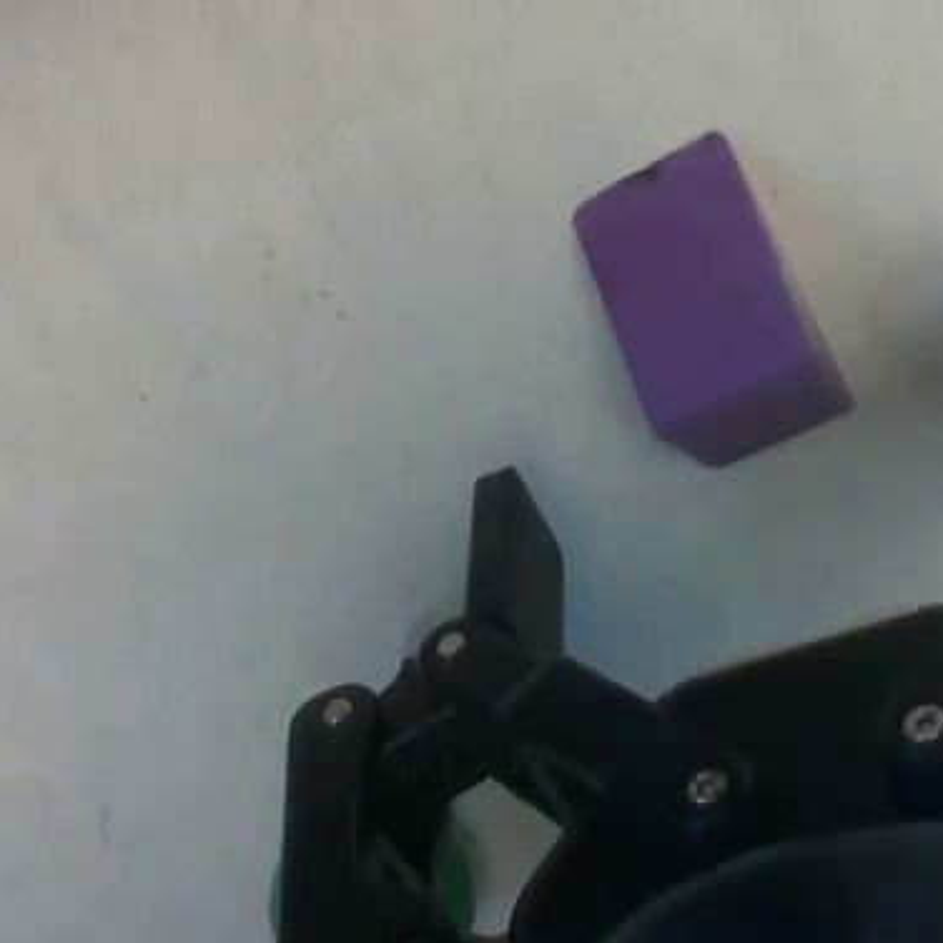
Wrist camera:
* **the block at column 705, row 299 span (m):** 0.054
